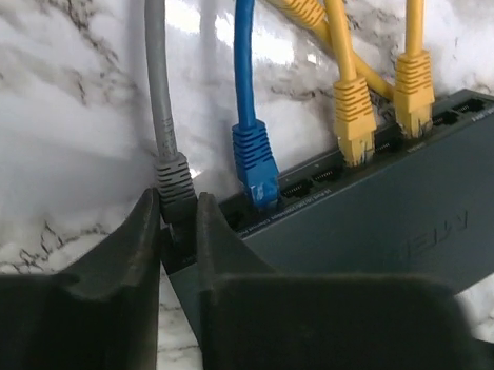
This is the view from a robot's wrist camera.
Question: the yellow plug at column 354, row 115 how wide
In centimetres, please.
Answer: 1.5 centimetres

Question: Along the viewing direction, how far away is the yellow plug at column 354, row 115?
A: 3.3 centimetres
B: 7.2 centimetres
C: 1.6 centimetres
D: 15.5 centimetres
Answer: D

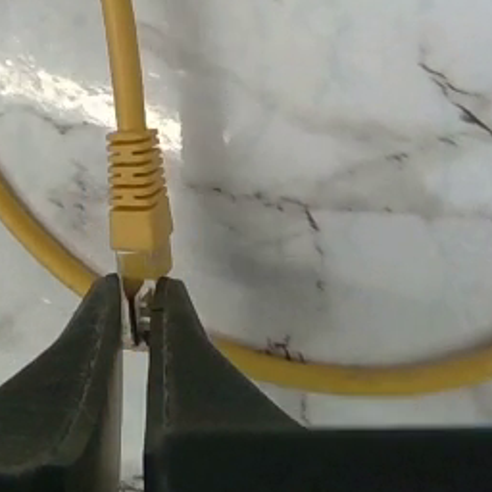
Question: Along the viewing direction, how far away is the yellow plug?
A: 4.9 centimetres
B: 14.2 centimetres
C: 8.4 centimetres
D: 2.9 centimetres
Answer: B

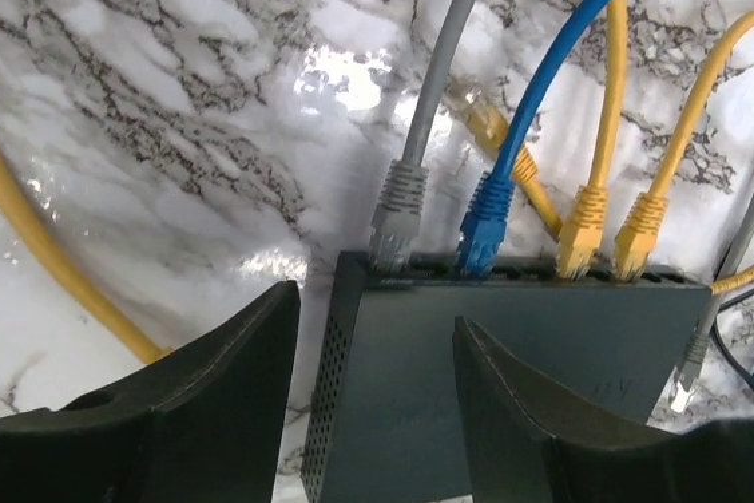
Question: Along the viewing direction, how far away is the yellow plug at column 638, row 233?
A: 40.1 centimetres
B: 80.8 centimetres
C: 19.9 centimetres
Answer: C

